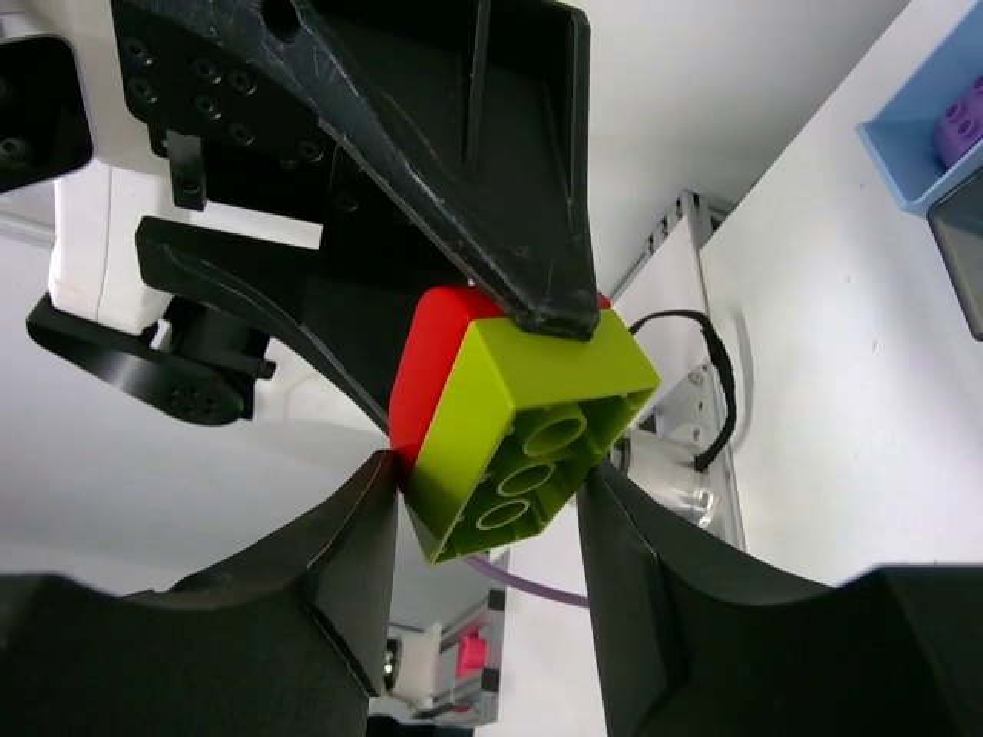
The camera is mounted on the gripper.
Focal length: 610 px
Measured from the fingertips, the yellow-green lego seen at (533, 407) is 0.054 m away.
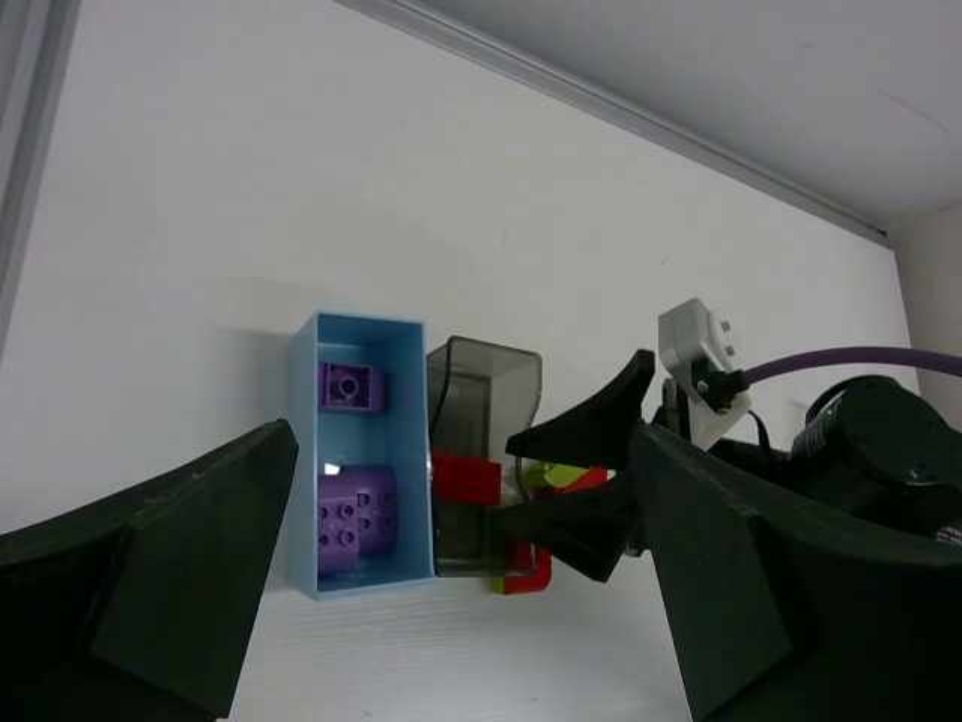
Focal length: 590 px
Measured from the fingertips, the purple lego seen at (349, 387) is 0.279 m away.
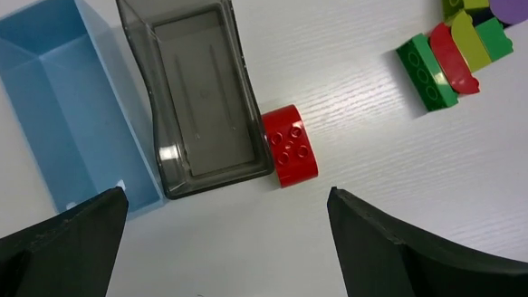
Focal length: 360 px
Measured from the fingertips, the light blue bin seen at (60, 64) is 0.245 m away.
